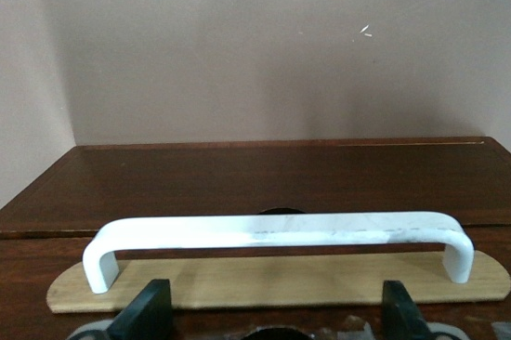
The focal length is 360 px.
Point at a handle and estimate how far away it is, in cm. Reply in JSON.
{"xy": [382, 228], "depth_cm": 14.8}
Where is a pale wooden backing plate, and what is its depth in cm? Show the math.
Position in the image: (313, 281)
Edges: (50, 287), (509, 275)
Apparent size = sqrt((509 - 50)**2 + (287 - 275)**2) = 459 px
Real size ~ 21.1 cm
Distance = focal length * real size / apparent size = 360 * 21.1 / 459 = 16.5 cm
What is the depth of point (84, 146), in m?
0.302
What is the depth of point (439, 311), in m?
0.155
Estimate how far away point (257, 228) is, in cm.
14.9
